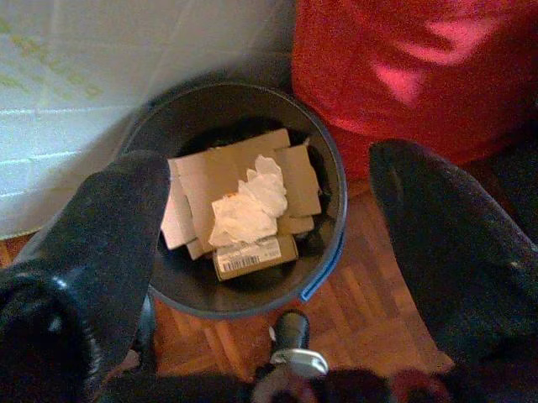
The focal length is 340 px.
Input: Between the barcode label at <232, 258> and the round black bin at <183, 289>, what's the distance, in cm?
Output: They're about 8.6 cm apart.
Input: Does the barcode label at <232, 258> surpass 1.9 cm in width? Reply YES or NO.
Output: YES.
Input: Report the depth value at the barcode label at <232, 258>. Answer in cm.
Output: Roughly 50.5 cm from the viewpoint.
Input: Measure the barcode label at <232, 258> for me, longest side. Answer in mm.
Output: I'd put the barcode label at <232, 258> at 96 mm.
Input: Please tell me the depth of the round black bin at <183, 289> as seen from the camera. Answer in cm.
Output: Its depth is about 45.3 cm.
